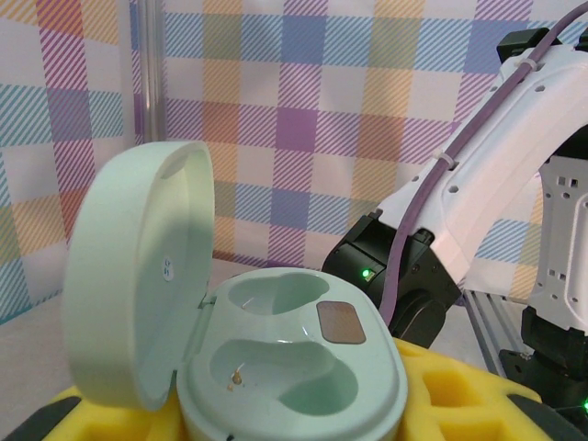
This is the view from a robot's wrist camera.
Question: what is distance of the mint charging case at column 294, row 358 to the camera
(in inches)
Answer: Close to 3 inches.

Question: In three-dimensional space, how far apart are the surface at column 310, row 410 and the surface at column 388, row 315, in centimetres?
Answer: Roughly 15 centimetres in a straight line.

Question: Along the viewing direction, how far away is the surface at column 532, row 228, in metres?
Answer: 0.70 metres from the camera.

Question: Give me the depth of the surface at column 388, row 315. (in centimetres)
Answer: The depth is 20 centimetres.

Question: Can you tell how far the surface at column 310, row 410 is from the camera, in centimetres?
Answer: That's 6 centimetres.

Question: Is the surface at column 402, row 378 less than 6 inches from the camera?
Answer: Yes.

